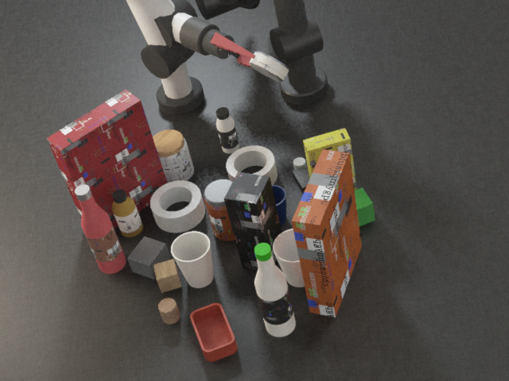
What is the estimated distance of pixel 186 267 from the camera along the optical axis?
1948 mm

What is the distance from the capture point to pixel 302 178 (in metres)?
2.15

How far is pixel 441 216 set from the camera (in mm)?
2036

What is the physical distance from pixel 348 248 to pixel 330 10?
92.3 centimetres

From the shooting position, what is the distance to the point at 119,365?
190.1 centimetres

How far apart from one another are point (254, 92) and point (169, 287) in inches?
25.15

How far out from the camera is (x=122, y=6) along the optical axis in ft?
9.17

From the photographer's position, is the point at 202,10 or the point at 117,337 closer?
the point at 117,337

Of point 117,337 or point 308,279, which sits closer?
point 308,279

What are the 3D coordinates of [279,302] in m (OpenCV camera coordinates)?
(0.047, 0.212, 1.812)

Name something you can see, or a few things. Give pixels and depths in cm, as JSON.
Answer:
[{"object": "bottle", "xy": [273, 294], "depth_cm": 179.0}, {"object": "can", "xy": [269, 66], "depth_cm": 207.6}]

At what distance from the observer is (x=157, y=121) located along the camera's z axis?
2405 mm

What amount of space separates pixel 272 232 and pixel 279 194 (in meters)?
0.15

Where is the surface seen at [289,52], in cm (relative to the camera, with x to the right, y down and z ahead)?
(8.1, -32.2, 224.4)

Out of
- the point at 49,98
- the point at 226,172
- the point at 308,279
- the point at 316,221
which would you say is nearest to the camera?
the point at 316,221

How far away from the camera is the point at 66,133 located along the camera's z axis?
6.534 ft

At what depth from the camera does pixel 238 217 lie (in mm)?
1898

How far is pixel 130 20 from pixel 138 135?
0.77 meters
